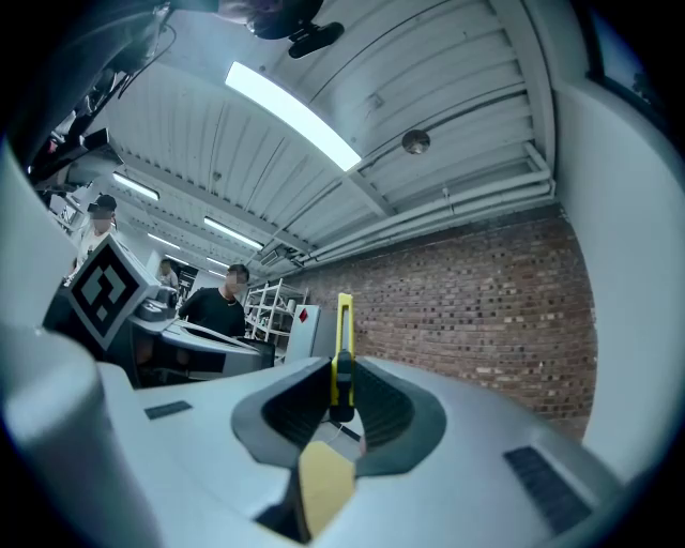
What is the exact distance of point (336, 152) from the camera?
1044 millimetres

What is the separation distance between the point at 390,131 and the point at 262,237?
303.3cm

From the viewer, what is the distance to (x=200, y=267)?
414.1cm

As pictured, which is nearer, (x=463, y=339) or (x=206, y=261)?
(x=463, y=339)

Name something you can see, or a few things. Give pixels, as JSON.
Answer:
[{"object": "yellow knife", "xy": [343, 343]}]

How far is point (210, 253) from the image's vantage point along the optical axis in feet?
13.606

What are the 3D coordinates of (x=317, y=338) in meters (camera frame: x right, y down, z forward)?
(-0.316, 0.690, 1.724)

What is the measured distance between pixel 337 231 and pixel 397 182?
130.9 centimetres

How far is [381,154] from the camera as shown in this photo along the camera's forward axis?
1.299 metres

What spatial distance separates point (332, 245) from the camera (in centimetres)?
233.7

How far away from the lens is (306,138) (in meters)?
0.952

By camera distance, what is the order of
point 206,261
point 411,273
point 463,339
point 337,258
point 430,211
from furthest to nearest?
1. point 206,261
2. point 337,258
3. point 411,273
4. point 430,211
5. point 463,339

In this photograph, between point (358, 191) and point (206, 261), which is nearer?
point (358, 191)

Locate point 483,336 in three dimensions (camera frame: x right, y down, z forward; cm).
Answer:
(112.6, 48.9, 104.5)

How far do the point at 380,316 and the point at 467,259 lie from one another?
1.113 m

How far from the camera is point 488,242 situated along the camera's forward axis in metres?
1.231

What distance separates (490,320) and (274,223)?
10.526 feet

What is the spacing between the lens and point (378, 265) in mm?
2140
